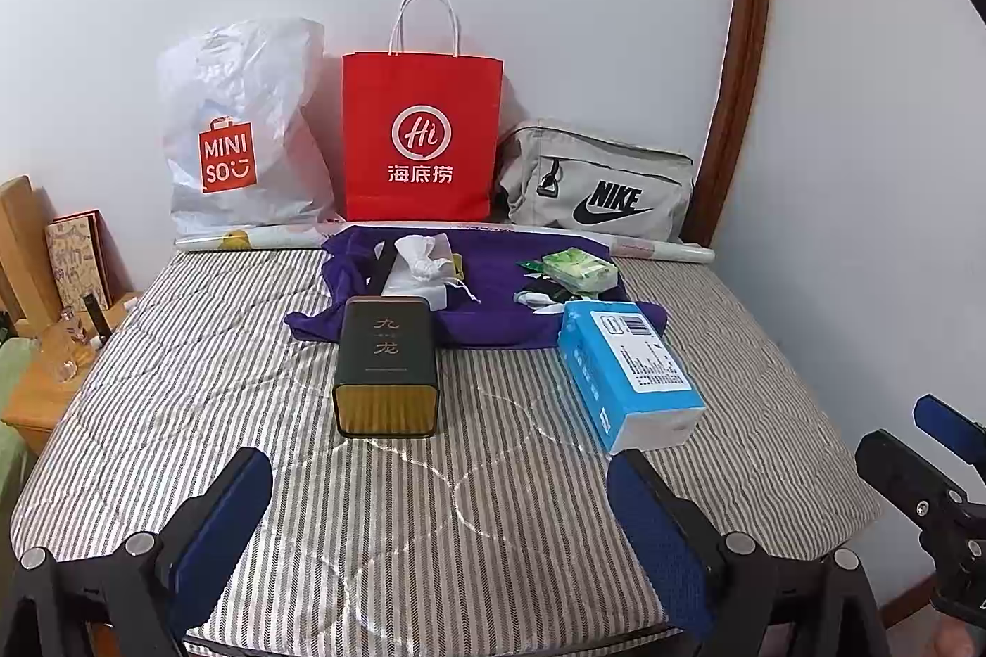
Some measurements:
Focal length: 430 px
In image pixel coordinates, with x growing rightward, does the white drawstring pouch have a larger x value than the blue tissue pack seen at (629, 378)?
No.
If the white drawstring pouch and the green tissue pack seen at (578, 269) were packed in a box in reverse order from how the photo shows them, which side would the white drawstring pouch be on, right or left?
Right.
